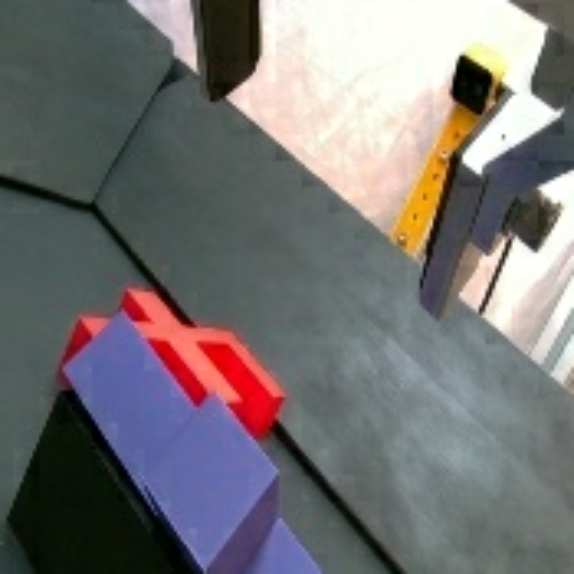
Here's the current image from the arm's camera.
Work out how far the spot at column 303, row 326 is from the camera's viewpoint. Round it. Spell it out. eighteen inches
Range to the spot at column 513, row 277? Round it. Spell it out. twenty-one inches
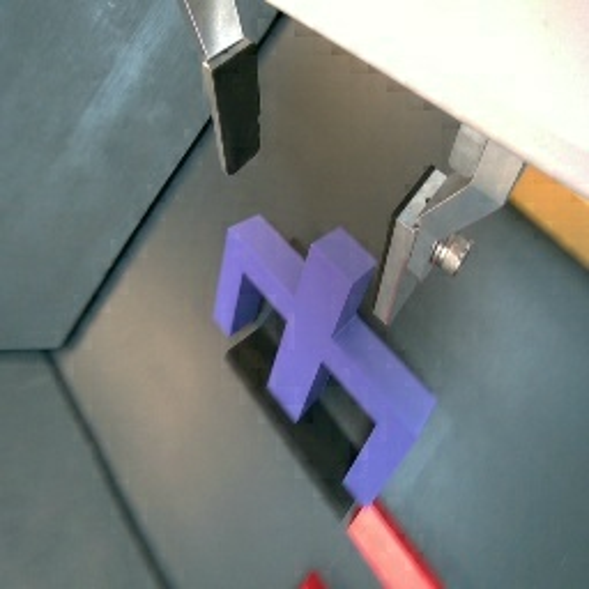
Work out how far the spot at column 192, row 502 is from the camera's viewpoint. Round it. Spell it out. twelve inches
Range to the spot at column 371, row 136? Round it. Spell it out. twelve inches
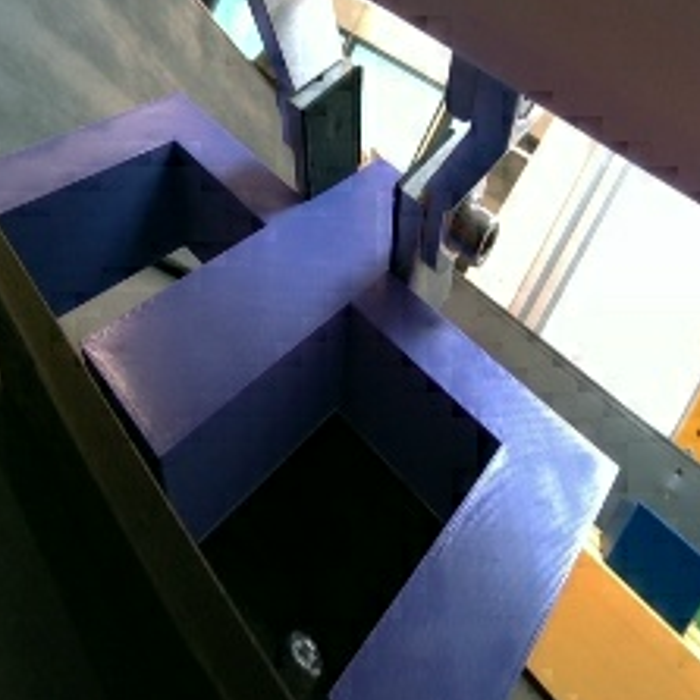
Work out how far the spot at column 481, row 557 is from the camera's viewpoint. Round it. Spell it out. three inches
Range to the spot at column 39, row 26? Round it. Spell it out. eleven inches
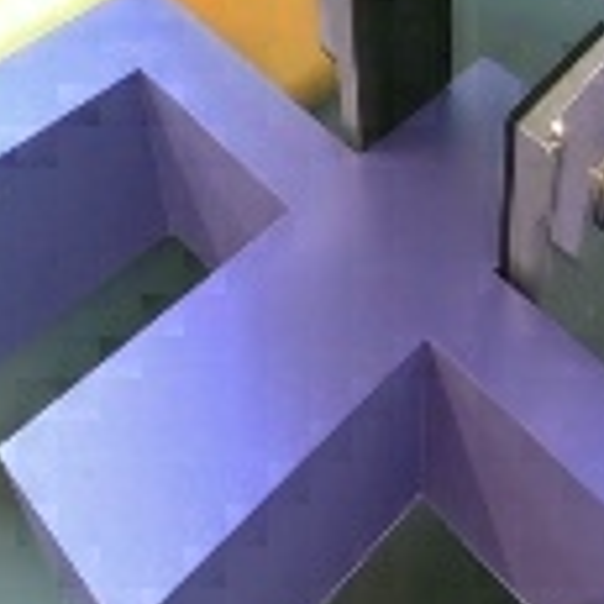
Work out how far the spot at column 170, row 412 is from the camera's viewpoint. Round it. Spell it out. five inches
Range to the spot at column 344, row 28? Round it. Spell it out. six inches
